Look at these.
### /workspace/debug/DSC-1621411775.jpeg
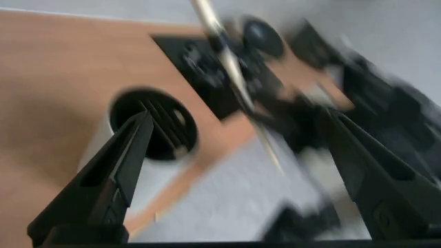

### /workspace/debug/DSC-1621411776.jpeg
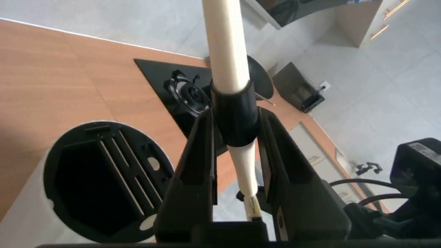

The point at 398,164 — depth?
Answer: 20.4 cm.
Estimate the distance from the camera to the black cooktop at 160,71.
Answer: I'd estimate 77.4 cm.
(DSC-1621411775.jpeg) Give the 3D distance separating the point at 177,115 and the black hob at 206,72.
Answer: Roughly 55.2 cm in a straight line.
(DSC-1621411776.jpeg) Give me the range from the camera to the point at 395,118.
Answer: I'd say 148.1 cm.
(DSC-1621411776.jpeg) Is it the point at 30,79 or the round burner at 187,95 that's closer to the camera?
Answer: The point at 30,79 is closer to the camera.
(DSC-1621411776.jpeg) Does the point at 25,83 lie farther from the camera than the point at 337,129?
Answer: nope
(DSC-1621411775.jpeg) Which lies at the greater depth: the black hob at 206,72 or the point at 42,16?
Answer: The black hob at 206,72 is further.
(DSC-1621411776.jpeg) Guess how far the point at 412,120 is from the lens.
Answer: 143.9 cm.
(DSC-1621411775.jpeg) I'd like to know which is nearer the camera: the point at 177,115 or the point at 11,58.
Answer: The closer one is the point at 177,115.
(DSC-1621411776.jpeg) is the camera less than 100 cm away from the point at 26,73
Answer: yep
